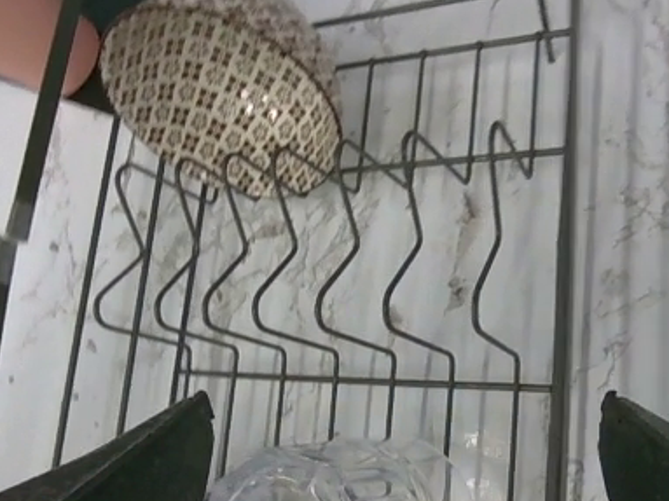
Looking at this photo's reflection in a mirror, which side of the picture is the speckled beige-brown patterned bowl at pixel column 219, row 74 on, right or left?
right

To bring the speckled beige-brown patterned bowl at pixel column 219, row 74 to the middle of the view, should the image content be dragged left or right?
right

